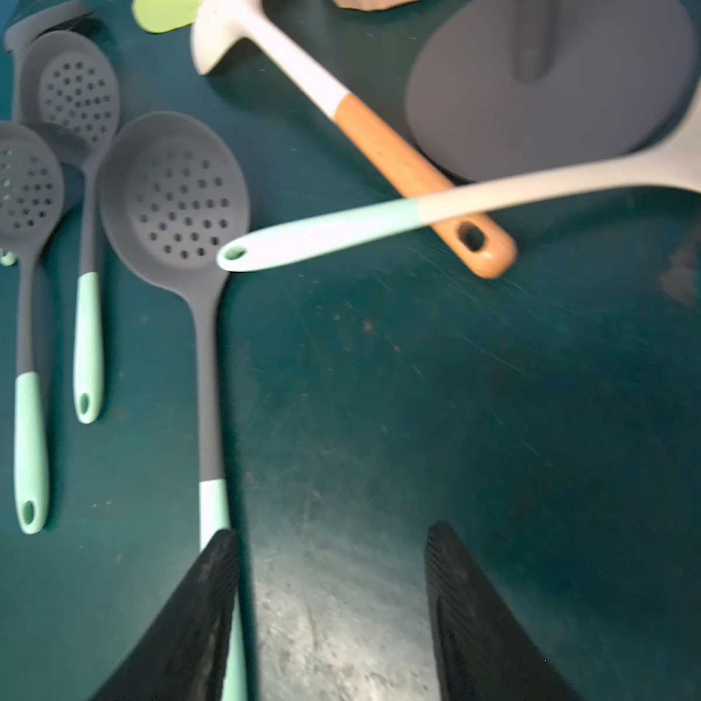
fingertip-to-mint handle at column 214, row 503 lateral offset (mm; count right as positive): -56
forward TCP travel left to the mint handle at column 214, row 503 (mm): 83
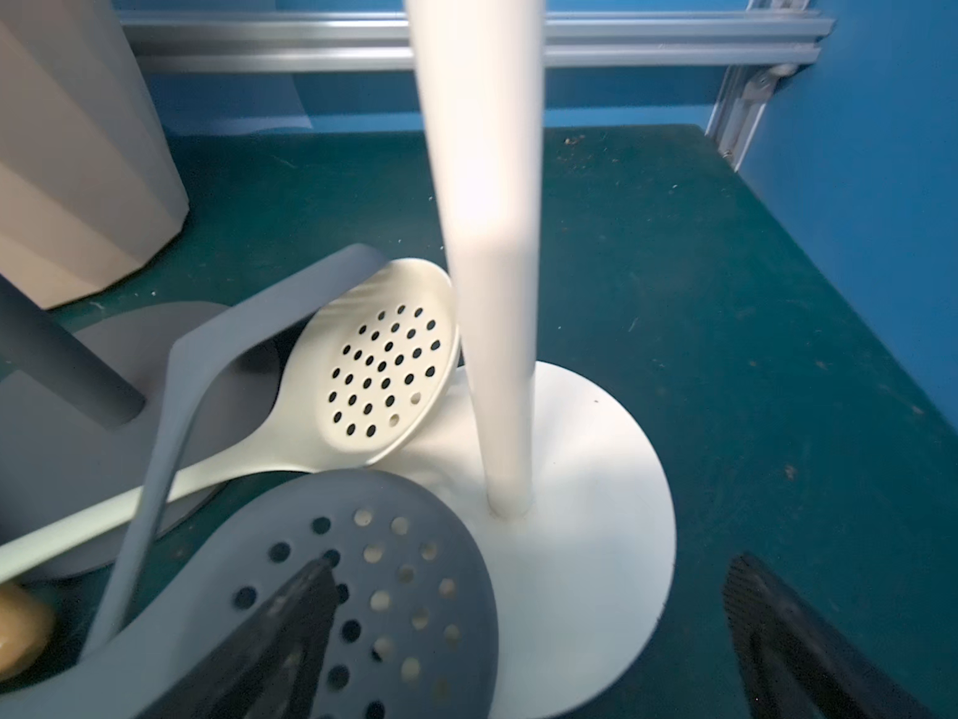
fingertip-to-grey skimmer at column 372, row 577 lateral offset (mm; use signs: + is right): -46
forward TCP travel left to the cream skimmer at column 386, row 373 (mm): 101
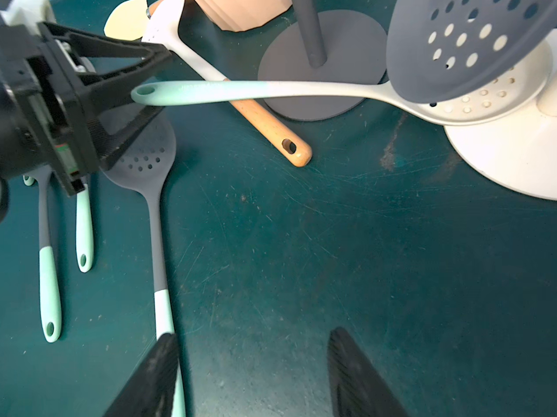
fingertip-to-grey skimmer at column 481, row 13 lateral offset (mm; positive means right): 107
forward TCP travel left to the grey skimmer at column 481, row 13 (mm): 89
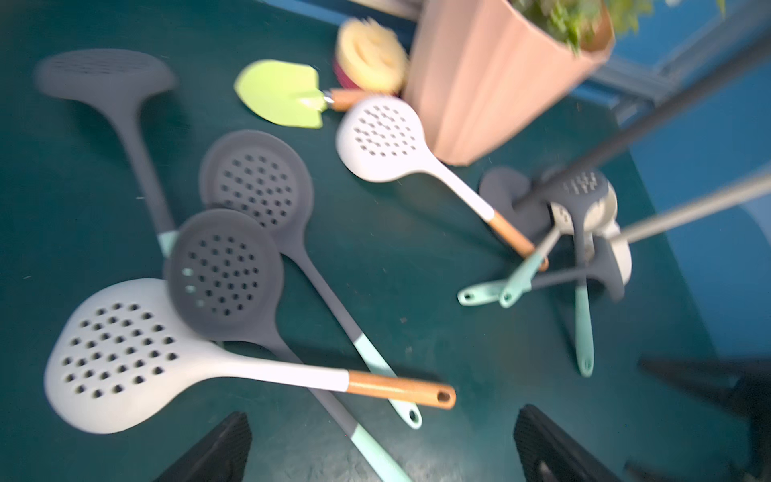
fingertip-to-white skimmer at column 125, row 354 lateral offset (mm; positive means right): -177
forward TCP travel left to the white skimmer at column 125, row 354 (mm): 77
